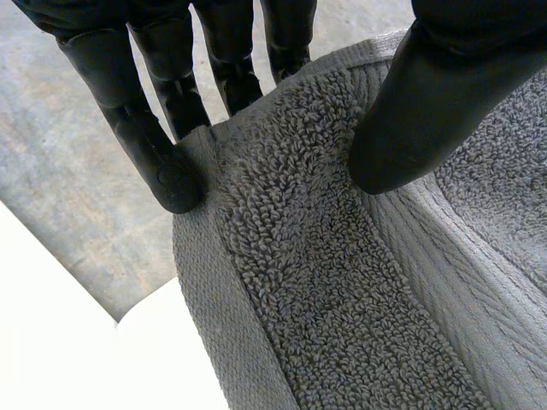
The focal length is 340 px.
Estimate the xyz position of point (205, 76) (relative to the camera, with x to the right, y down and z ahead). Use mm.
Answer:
(-130, -248, 630)

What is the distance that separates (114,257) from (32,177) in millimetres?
203

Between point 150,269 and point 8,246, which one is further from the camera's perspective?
point 150,269

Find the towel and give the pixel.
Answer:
(325, 283)

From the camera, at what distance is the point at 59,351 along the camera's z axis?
1.562 feet

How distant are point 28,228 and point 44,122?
0.19 meters

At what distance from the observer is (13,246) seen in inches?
20.76

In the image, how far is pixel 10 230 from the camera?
548 mm

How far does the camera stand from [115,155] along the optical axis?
61.8 cm

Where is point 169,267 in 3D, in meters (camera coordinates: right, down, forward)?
(-0.215, 0.123, 0.687)

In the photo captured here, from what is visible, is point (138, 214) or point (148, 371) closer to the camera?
point (148, 371)

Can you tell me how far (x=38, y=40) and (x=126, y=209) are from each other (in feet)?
1.03

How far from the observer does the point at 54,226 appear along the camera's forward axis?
2.020 ft

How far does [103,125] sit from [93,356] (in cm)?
39.4

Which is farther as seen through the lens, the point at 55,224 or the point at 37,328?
the point at 55,224

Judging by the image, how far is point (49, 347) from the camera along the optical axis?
466 mm

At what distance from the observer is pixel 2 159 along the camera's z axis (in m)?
0.57

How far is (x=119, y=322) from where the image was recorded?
0.68 meters
